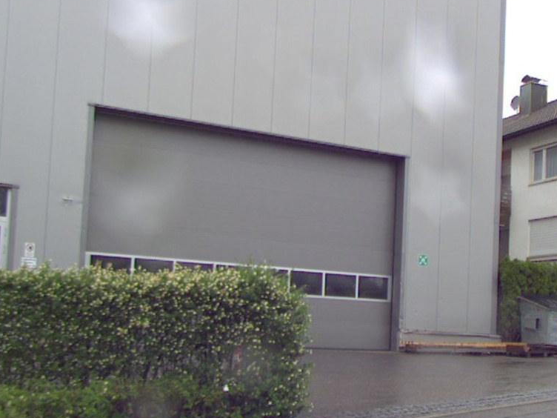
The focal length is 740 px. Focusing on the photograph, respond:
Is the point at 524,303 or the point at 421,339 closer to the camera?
the point at 421,339

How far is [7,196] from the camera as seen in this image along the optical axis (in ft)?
51.3

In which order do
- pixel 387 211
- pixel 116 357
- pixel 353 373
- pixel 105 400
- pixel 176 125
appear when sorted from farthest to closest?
pixel 387 211 → pixel 176 125 → pixel 353 373 → pixel 116 357 → pixel 105 400

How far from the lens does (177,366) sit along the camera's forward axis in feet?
23.4

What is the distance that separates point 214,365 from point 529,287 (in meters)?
15.2

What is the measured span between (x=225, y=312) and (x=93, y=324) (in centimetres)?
122

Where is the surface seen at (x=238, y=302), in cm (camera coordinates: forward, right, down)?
(707, -38, 86)

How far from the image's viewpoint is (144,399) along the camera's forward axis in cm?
651

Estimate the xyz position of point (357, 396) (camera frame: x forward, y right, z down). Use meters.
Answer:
(9.51, 1.05, 2.38)

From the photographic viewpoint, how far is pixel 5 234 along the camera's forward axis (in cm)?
1564

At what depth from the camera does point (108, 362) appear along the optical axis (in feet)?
21.9

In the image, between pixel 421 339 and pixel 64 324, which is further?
pixel 421 339

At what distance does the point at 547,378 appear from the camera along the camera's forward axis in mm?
12209

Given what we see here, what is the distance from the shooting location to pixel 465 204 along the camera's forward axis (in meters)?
20.0

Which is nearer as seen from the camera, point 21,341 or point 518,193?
point 21,341

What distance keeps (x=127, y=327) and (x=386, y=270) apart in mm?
13226

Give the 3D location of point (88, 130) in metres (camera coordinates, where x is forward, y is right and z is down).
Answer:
(16.42, -4.08, -1.59)

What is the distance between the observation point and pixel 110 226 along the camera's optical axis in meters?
16.8

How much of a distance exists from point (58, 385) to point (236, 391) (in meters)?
1.67

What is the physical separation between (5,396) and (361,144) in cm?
1424

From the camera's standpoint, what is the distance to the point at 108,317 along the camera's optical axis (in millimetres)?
6749

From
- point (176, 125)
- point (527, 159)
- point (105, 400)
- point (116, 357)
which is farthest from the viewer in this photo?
point (527, 159)

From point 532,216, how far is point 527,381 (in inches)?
697
